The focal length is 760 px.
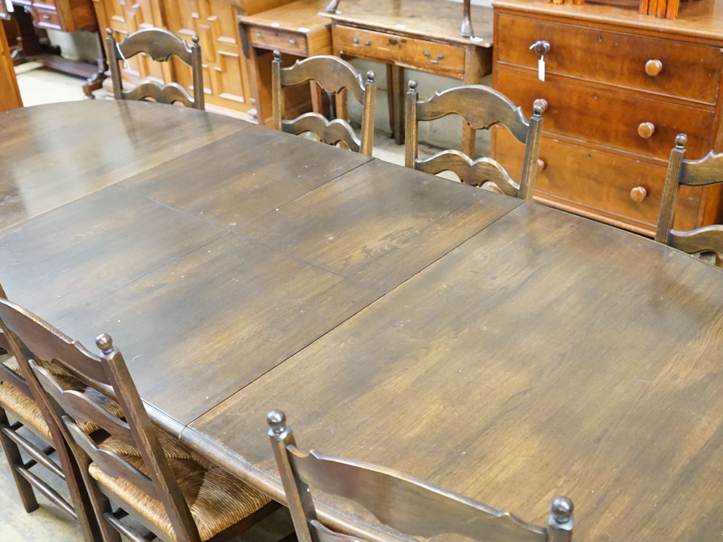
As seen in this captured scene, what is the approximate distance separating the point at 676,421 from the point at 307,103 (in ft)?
11.3

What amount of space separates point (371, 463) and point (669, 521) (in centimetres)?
43

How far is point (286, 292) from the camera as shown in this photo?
166cm

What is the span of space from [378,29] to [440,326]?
2296mm

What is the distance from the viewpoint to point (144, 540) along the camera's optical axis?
169cm

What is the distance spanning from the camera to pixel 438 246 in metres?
1.79

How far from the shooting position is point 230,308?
5.30 feet

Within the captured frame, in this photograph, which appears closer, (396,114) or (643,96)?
(643,96)

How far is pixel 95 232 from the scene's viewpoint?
1959 mm

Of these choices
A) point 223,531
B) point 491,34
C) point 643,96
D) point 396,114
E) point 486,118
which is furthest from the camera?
point 396,114

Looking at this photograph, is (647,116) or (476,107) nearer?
(476,107)

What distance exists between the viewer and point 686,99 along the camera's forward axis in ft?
8.59

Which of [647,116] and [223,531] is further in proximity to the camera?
[647,116]

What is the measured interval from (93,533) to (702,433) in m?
1.46

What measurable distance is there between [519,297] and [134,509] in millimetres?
922

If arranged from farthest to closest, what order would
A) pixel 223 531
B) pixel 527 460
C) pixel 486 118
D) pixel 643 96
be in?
pixel 643 96 > pixel 486 118 > pixel 223 531 > pixel 527 460

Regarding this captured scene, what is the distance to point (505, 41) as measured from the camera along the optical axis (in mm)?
3000

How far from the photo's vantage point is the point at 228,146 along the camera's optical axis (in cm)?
242

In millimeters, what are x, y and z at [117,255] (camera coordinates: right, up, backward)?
(-591, 38, -1852)

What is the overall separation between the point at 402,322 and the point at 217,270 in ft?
1.59

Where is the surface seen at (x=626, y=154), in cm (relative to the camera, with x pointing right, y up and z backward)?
(99, 43, -287)

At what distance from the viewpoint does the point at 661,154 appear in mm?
2778

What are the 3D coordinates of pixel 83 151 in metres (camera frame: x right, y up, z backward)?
(-0.88, 0.38, -2.43)
